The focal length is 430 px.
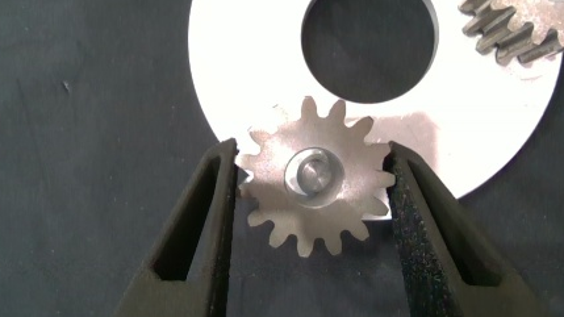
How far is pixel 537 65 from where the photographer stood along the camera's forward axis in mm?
157

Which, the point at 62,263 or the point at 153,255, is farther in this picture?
the point at 62,263

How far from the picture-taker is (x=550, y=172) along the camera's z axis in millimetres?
167

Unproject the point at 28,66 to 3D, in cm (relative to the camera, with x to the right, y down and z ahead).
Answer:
(-10.8, -3.9, 17.9)

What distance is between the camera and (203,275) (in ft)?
0.250

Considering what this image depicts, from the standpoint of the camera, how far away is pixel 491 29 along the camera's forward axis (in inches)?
5.84

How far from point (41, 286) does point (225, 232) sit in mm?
134

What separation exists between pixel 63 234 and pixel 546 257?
198 millimetres

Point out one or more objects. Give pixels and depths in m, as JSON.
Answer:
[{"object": "white disc", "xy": [237, 57], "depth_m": 0.164}]

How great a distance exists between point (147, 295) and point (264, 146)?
48mm

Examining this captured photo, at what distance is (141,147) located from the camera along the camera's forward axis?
17.6cm

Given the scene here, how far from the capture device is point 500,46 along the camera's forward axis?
0.154 metres

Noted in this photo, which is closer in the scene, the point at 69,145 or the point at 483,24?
the point at 483,24

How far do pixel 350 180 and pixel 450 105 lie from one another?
0.074 m

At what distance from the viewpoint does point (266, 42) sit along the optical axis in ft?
0.535

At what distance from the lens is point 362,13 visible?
0.167 meters

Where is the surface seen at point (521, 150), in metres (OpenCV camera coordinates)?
(0.093, -0.003, 0.167)

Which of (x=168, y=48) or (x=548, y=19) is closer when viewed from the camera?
(x=548, y=19)
